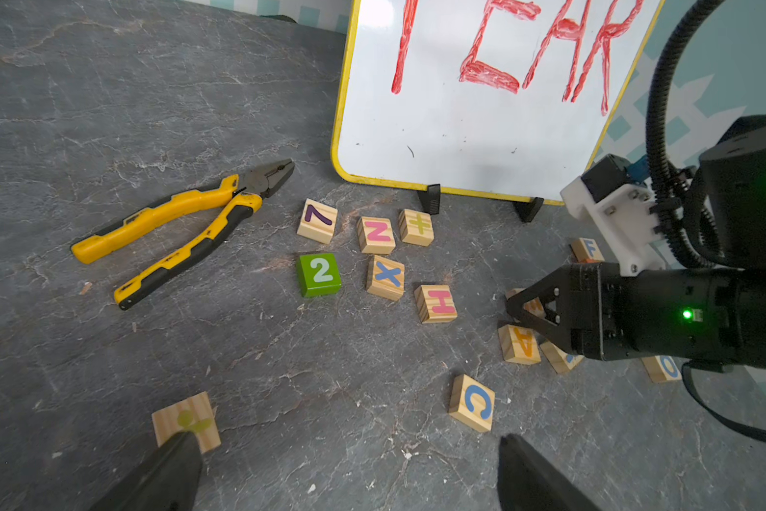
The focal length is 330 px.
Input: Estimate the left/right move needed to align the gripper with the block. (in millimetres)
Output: right: 157 millimeters
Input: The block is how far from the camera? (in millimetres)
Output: 299 millimeters
